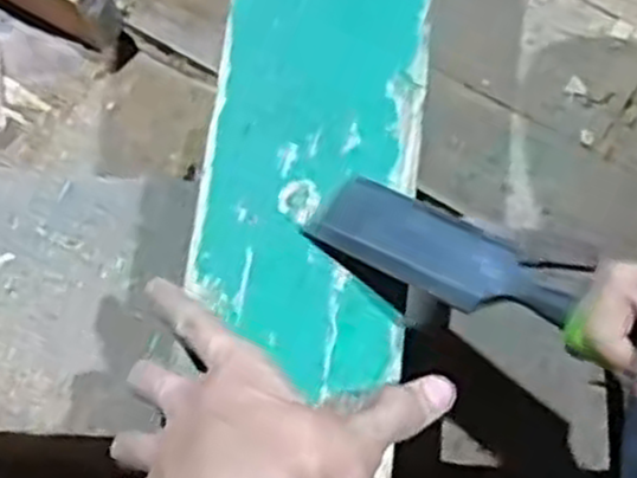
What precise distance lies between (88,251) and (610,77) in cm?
38.4

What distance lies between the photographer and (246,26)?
1.515 ft

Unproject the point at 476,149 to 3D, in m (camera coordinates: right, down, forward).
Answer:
(0.103, -0.058, 0.627)

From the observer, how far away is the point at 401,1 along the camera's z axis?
0.472 metres

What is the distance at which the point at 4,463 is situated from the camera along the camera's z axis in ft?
1.609

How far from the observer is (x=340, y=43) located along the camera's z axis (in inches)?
18.14

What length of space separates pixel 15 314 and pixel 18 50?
0.795ft

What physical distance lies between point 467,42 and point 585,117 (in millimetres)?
95

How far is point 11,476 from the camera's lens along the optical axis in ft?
1.615

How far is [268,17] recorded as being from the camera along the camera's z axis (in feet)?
1.521

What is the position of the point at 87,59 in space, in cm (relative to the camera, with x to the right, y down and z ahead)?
(-15.8, -12.1, 63.8)

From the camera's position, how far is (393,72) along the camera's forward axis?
17.97 inches

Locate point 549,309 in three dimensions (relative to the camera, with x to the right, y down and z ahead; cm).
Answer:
(8.6, 2.7, 35.8)

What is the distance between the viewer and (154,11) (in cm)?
66.6

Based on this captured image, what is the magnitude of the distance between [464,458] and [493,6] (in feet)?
1.181

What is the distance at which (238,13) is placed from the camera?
46.5 centimetres
